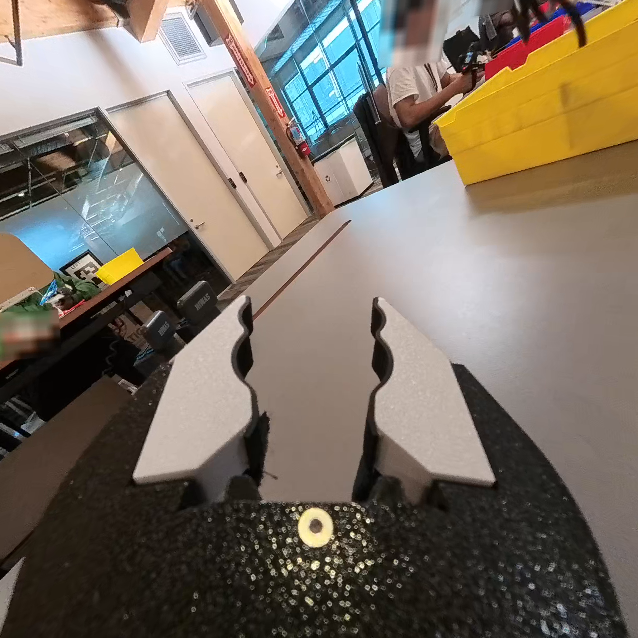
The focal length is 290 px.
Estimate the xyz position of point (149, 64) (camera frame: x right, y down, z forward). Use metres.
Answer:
(-2.106, -3.128, 3.605)

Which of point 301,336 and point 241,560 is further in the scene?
point 301,336

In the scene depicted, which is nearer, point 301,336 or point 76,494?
point 76,494

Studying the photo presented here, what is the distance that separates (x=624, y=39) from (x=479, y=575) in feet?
1.424

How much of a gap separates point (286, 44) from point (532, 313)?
6126mm

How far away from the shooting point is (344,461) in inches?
7.14

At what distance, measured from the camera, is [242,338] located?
101 mm

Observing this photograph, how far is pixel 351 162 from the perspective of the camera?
171.83 inches

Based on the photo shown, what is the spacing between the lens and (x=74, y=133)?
10.191ft

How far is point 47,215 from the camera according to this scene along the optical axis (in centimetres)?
290.4

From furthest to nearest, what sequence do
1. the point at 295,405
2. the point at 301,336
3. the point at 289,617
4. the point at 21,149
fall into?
the point at 21,149
the point at 301,336
the point at 295,405
the point at 289,617

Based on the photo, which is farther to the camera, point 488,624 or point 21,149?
point 21,149

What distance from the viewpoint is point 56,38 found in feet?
9.787

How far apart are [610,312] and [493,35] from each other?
4084mm

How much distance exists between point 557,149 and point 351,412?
0.400m

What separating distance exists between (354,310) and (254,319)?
0.685 feet

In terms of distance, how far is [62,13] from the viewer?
2.947 meters

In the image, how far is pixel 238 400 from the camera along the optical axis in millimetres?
77

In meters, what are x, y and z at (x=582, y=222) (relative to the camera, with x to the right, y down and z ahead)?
(0.220, -0.080, 0.251)

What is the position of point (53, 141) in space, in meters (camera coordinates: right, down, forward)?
(-2.768, -1.833, 2.981)

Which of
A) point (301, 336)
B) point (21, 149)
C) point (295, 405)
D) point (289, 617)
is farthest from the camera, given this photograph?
point (21, 149)

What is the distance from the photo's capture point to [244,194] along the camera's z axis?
4.461 m

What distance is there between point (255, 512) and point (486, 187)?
1.606ft
